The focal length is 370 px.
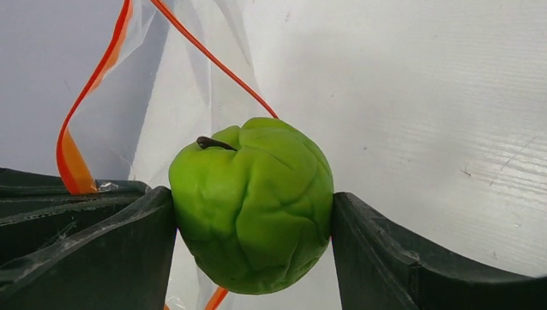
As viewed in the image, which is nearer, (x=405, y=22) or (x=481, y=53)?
(x=481, y=53)

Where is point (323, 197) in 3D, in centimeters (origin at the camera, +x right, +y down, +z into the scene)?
(1.7, 1.5, 12.8)

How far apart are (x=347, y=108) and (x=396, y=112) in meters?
0.051

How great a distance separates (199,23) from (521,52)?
0.431 meters

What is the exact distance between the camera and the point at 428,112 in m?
0.323

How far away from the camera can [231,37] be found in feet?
1.670

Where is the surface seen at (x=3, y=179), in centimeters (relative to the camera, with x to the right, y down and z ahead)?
(-13.7, 1.3, 18.0)

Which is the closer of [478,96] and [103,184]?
[103,184]

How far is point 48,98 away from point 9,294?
0.605 m

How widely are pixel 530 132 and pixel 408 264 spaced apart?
254mm

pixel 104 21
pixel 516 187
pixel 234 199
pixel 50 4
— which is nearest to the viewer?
pixel 234 199

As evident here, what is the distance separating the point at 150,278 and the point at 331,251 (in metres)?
0.276

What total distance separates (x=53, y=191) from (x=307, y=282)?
26.6 cm

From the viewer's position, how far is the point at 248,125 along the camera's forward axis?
14.7 cm

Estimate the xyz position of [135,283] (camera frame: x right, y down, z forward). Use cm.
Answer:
(-3.6, 3.3, 9.4)

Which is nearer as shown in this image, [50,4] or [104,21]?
[50,4]

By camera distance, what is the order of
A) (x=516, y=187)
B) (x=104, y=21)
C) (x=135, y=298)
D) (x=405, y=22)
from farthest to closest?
(x=104, y=21), (x=405, y=22), (x=516, y=187), (x=135, y=298)

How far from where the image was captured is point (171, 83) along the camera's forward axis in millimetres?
587

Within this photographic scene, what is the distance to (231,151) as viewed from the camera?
12.7 centimetres

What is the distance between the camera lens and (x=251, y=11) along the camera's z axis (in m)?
0.491

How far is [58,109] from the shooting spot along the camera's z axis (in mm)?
568

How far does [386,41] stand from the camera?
0.359m

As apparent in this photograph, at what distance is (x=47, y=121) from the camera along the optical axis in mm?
561
